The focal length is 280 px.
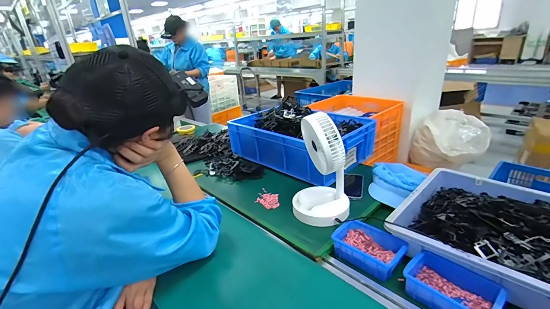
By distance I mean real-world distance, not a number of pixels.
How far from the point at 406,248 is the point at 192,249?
0.460 m

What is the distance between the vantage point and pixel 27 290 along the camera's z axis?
1.370 feet

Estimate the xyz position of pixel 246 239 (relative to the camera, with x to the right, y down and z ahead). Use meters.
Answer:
(-0.072, 0.217, 0.702)

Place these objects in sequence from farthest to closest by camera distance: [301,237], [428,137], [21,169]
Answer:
1. [428,137]
2. [301,237]
3. [21,169]

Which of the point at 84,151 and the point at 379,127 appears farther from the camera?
the point at 379,127

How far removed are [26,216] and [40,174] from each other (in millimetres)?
73

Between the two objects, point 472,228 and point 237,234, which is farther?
point 237,234

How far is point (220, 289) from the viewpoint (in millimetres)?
558

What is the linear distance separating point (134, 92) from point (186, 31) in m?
2.093

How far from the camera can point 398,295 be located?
53.5 centimetres

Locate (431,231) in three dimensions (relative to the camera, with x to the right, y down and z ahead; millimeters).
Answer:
(346, 170, 612)

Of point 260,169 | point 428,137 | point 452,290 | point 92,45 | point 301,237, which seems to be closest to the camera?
point 452,290

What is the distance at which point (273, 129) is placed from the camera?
101.7 cm

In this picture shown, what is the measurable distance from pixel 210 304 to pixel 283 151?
554 millimetres

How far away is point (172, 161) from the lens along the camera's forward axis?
0.655m

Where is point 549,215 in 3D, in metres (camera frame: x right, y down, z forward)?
(0.537, 0.119, 0.542)

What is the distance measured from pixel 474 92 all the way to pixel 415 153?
123.6 centimetres

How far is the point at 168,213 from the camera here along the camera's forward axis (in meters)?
0.537

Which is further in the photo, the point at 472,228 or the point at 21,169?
the point at 472,228

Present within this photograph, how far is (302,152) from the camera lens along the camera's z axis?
907 mm

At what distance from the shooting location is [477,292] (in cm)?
51.4

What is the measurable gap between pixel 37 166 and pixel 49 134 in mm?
57

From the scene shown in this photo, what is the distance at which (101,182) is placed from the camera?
44.7 cm
